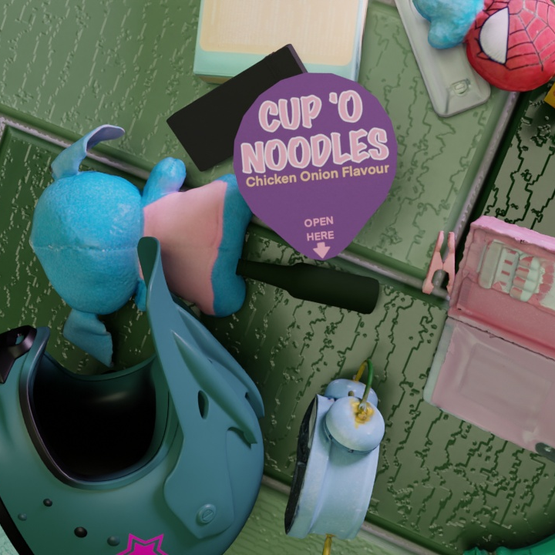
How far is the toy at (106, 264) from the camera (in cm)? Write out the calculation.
Edge pixels: (109, 125), (109, 366)
Real span ≈ 21.4 cm
Span in pixels = 366 − 125 = 241 px
Focal length ≈ 710 px
Depth = focal length × real span / span in pixels = 710 × 21.4 / 241 = 63.0 cm
